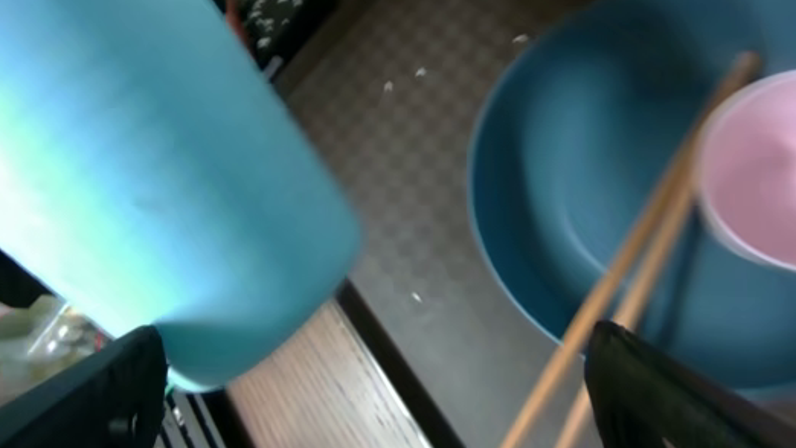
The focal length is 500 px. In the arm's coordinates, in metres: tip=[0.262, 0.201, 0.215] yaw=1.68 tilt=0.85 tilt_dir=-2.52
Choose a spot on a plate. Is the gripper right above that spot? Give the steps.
Plate: at (598, 98)
Spot straight below the gripper: (556, 345)
Error right in the image ≈ 0.039 m
Error up in the image ≈ 0.142 m
Image right, in the arm's axes = (cos(yaw), sin(yaw)) = (cos(1.68), sin(1.68)) = (-0.109, 0.994)
Image up, in the arm's axes = (-sin(yaw), cos(yaw)) = (-0.994, -0.109)
Move = error right * image right + error up * image up = 0.039 * (-0.109, 0.994) + 0.142 * (-0.994, -0.109) = (-0.145, 0.023) m
New position = tip + move = (0.262, 0.201) + (-0.145, 0.023) = (0.117, 0.224) m
Length of the move = sqrt((-0.145)^2 + 0.023^2) = 0.147 m
Lined up (within 0.02 m)? 0.147 >= 0.02, so no
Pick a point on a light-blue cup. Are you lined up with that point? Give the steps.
Light-blue cup: at (86, 119)
Spot straight below the gripper: (556, 345)
Error right in the image ≈ -0.029 m
Error up in the image ≈ 0.040 m
Image right, in the arm's axes = (cos(yaw), sin(yaw)) = (cos(1.68), sin(1.68)) = (-0.109, 0.994)
Image up, in the arm's axes = (-sin(yaw), cos(yaw)) = (-0.994, -0.109)
Move = error right * image right + error up * image up = -0.029 * (-0.109, 0.994) + 0.040 * (-0.994, -0.109) = (-0.037, -0.033) m
New position = tip + move = (0.262, 0.201) + (-0.037, -0.033) = (0.225, 0.168) m
Length of the move = sqrt((-0.037)^2 + (-0.033)^2) = 0.050 m
Lined up (within 0.02 m)? 0.050 >= 0.02, so no
